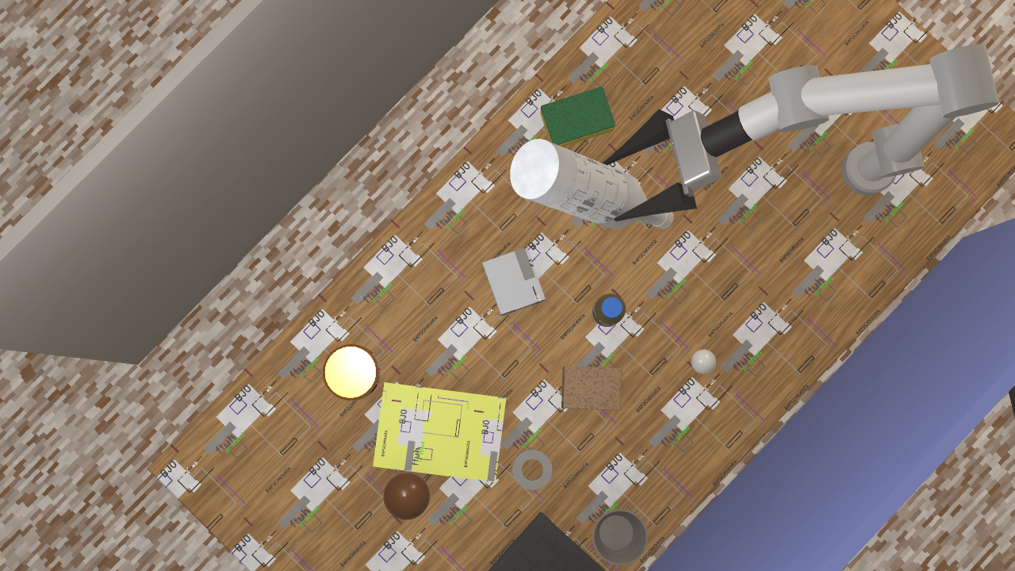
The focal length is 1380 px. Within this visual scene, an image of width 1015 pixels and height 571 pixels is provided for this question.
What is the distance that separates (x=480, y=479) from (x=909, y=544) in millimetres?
1093

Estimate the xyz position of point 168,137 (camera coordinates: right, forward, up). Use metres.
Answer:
(-0.470, 1.913, 0.205)

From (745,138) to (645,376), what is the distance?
0.537 meters

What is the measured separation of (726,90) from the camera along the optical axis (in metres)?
2.151

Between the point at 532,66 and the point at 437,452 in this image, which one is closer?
the point at 437,452

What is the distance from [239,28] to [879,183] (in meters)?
0.981

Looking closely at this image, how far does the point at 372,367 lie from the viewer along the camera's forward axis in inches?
81.86

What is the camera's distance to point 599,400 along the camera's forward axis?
6.673 ft

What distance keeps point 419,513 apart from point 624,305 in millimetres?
433

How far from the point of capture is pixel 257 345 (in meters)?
2.787

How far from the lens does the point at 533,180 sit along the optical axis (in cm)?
169.8

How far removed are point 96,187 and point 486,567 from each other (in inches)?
31.47

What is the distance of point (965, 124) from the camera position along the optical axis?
214.5 centimetres

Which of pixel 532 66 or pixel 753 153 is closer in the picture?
pixel 753 153

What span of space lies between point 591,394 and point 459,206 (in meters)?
0.360

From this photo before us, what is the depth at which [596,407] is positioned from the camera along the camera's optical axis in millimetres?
2033

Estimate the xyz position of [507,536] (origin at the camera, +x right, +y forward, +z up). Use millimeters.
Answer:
(-1, 2091, -381)

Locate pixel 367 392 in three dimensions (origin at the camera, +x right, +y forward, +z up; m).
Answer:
(-0.211, 2.078, -0.162)

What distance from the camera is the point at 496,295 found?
2.097 meters

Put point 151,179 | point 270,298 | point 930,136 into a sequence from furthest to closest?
1. point 270,298
2. point 151,179
3. point 930,136

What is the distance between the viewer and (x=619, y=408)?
6.670 ft

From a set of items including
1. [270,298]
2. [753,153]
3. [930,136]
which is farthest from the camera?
[270,298]

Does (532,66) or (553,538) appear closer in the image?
(553,538)
